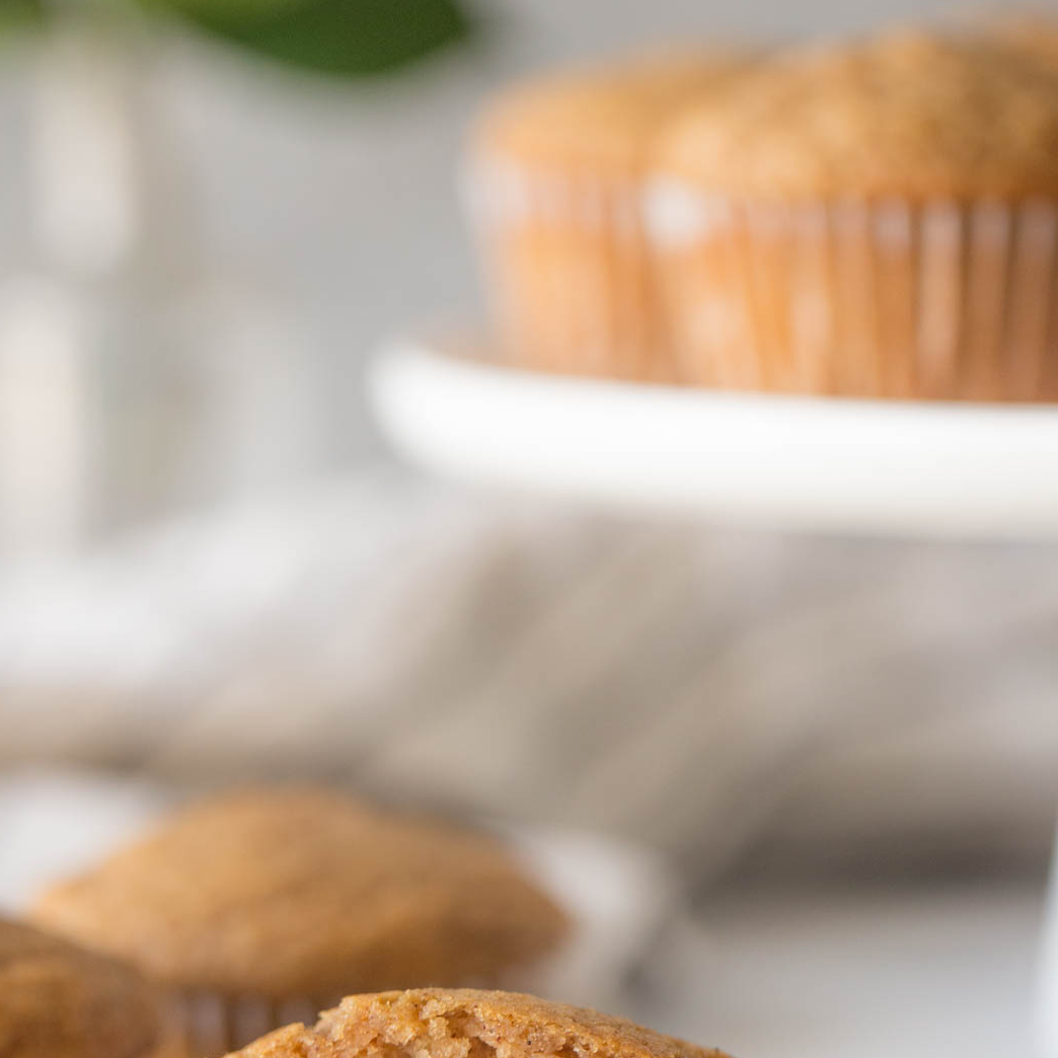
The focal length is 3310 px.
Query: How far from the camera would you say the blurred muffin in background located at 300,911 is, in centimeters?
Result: 46.6 centimeters.
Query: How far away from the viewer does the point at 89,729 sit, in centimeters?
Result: 58.2 centimeters.
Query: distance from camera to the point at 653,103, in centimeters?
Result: 51.5 centimeters.
